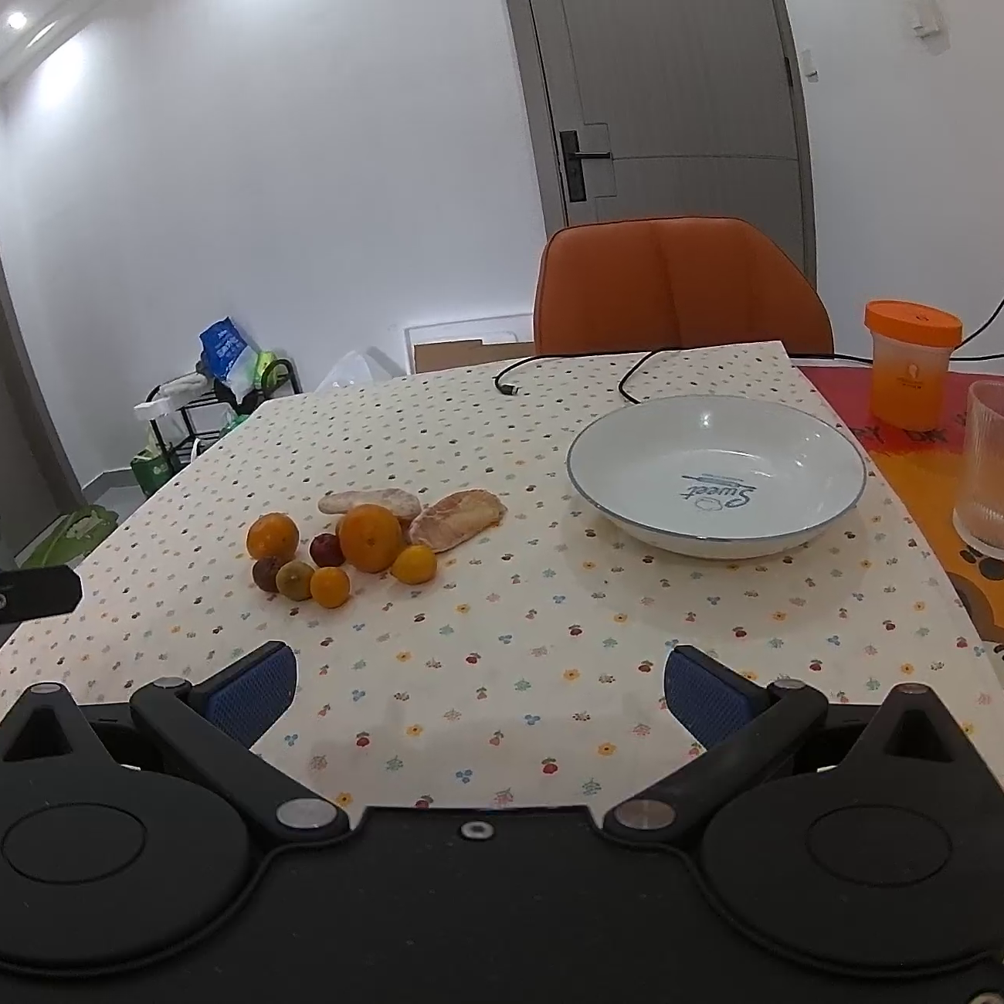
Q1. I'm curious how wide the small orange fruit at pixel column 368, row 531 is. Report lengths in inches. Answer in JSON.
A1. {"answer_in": 1.7}

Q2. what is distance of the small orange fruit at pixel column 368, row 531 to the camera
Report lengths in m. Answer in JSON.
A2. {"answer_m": 0.363}

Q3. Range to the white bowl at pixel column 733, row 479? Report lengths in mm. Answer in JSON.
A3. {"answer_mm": 393}

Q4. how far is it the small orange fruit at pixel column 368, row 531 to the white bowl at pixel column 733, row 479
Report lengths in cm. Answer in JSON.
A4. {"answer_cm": 26.0}

